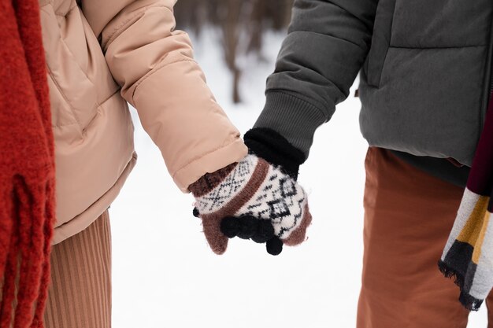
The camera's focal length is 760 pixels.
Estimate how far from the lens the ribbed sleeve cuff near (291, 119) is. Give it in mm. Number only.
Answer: 1212
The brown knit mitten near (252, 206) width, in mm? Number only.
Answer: 121
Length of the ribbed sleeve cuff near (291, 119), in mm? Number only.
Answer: 93
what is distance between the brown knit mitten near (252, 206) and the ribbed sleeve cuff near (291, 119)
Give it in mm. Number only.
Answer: 178
